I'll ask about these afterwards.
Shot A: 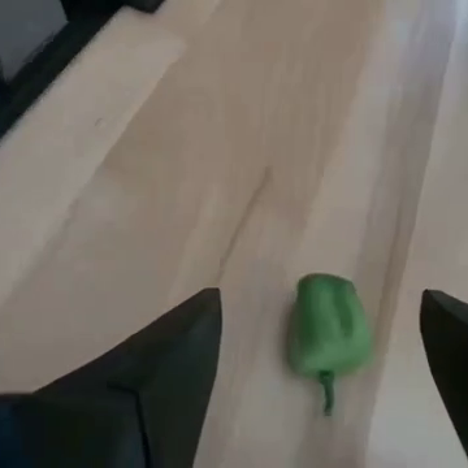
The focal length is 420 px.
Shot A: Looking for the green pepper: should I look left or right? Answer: right
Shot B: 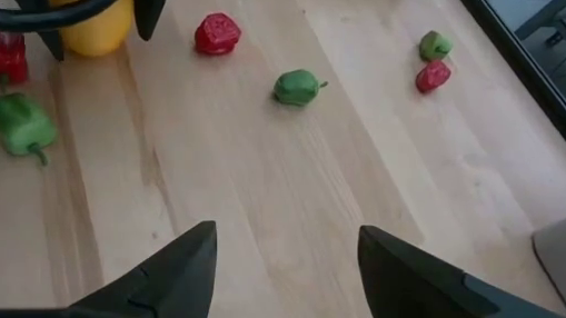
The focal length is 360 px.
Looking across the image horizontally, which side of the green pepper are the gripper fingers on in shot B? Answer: right
